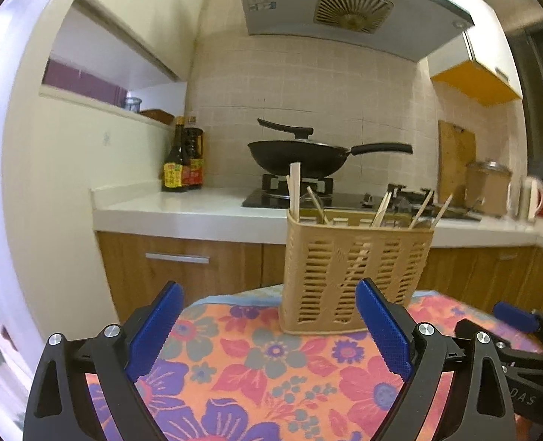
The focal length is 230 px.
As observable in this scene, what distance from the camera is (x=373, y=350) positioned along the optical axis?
0.747 ft

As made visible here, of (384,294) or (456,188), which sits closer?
(384,294)

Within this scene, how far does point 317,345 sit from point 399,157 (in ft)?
3.339

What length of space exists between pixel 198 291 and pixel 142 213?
20.6 cm

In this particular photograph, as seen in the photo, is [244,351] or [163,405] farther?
[244,351]

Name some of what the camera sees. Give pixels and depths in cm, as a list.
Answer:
- desk [270, 365]: 21.0 cm
- utensil basket [356, 272]: 23.9 cm

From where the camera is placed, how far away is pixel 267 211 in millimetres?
470

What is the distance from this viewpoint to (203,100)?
0.910m

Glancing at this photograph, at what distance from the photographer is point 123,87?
0.809 metres

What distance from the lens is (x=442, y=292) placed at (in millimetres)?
471

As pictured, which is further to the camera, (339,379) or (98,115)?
(98,115)

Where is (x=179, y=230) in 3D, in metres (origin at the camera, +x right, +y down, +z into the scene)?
(-0.178, 0.020, 0.419)

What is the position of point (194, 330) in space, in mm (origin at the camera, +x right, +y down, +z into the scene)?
(-95, 137, 250)

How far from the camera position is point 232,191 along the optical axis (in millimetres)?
853

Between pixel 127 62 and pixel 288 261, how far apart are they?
0.895 meters

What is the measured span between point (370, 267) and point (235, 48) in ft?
3.587

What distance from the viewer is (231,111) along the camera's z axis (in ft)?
3.032

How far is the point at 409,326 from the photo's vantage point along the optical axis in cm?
6.7
